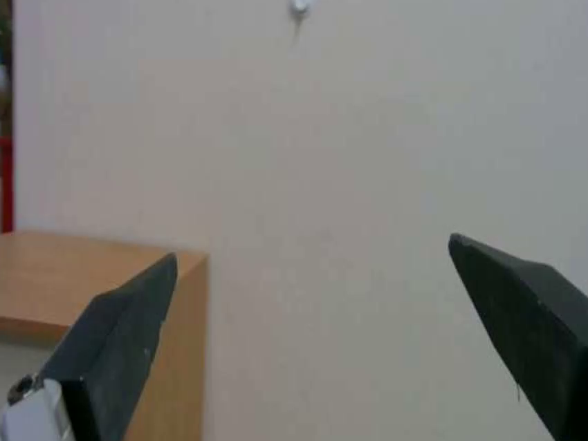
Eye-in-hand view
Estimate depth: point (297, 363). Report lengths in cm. 73.9
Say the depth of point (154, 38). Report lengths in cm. 66.5
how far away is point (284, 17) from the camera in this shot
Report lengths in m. 0.652
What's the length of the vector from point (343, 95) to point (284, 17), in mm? 160
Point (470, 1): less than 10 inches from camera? no
